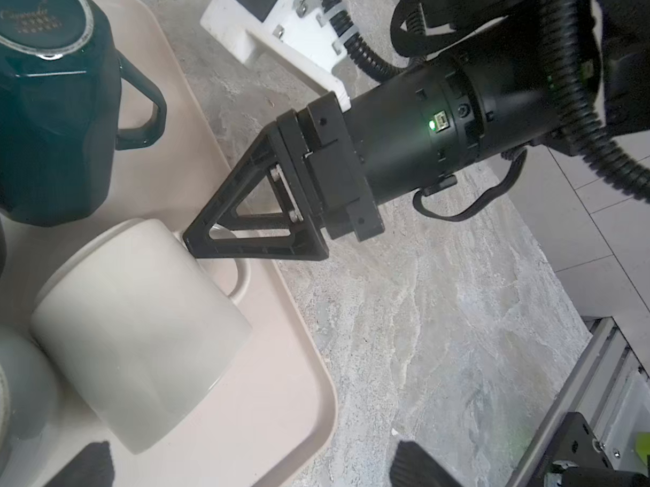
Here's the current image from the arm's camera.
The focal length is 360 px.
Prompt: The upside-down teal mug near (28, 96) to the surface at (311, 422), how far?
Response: 0.246m

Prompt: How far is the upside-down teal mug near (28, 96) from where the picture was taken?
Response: 0.124m

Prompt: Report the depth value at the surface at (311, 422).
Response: 0.259m

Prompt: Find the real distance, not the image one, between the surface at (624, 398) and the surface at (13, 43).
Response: 0.681m

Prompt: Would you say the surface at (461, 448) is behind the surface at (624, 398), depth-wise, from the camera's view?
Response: no

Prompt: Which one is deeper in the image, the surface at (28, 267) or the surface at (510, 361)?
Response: the surface at (510, 361)

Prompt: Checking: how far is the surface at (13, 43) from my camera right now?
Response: 0.117m

